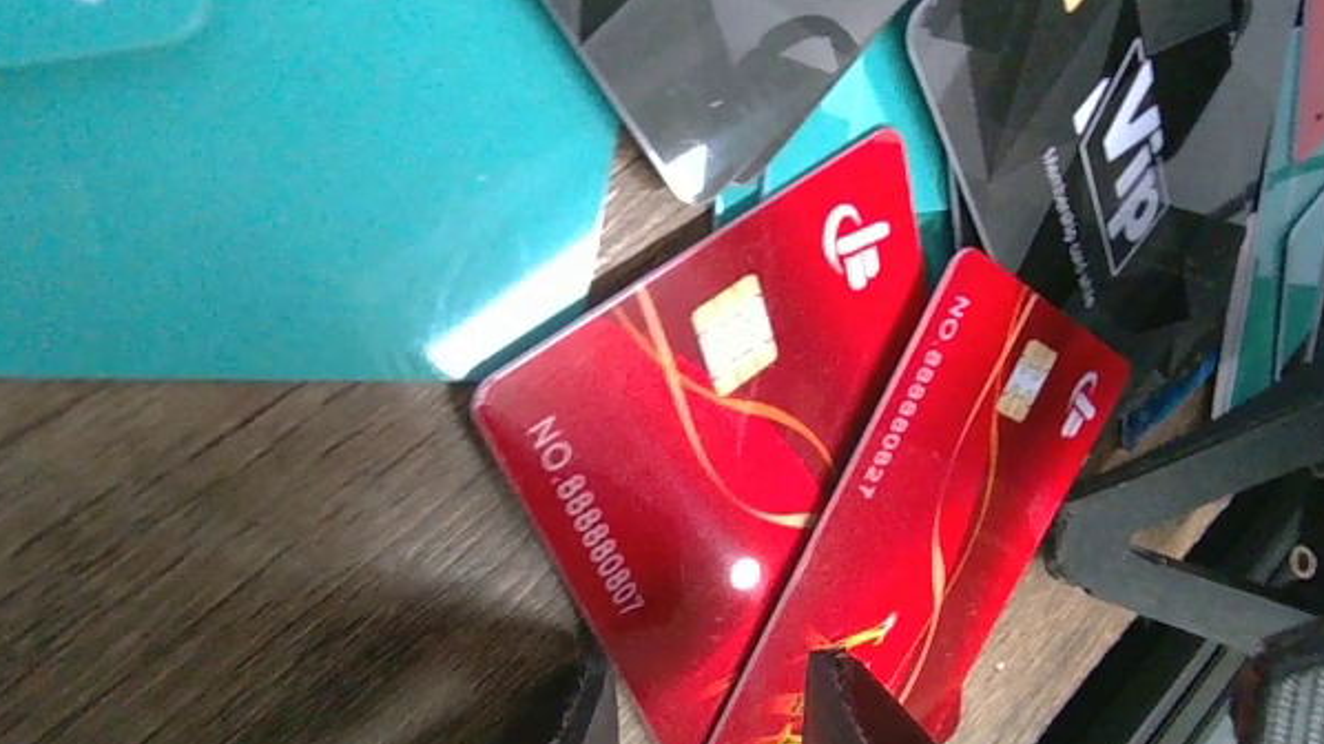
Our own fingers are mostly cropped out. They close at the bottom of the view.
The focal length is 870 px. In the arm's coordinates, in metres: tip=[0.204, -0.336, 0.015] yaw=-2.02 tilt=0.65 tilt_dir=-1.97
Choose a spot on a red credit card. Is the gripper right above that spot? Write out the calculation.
Red credit card: pixel (999, 399)
Going straight down, the gripper lands at: (673, 675)
Gap right in the image ≈ 0.052 m
Gap up in the image ≈ 0.022 m
Image right, in the arm's axes = (cos(yaw), sin(yaw)) = (cos(-2.02), sin(-2.02)) = (-0.434, -0.901)
Image up, in the arm's axes = (-sin(yaw), cos(yaw)) = (0.901, -0.434)
Move = gap right * image right + gap up * image up = 0.052 * (-0.434, -0.901) + 0.022 * (0.901, -0.434) = (-0.003, -0.056) m
Goal = tip + move = (0.204, -0.336) + (-0.003, -0.056) = (0.201, -0.392) m
Length of the move = sqrt((-0.003)^2 + (-0.056)^2) = 0.056 m
Lined up (within 0.02 m)? 0.056 >= 0.02, so no
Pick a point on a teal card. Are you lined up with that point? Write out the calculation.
Teal card: pixel (339, 187)
Going straight down, the gripper lands at: (673, 675)
Gap right in the image ≈ -0.027 m
Gap up in the image ≈ 0.059 m
Image right, in the arm's axes = (cos(yaw), sin(yaw)) = (cos(-2.02), sin(-2.02)) = (-0.434, -0.901)
Image up, in the arm's axes = (-sin(yaw), cos(yaw)) = (0.901, -0.434)
Move = gap right * image right + gap up * image up = -0.027 * (-0.434, -0.901) + 0.059 * (0.901, -0.434) = (0.065, -0.001) m
Goal = tip + move = (0.204, -0.336) + (0.065, -0.001) = (0.269, -0.337) m
Length of the move = sqrt(0.065^2 + (-0.001)^2) = 0.065 m
Lined up (within 0.02 m)? 0.065 >= 0.02, so no
